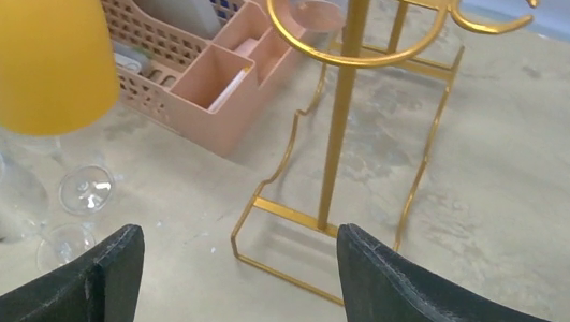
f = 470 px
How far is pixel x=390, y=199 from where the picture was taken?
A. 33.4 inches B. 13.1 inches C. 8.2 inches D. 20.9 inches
D
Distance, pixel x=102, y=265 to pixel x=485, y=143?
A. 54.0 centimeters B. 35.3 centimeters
A
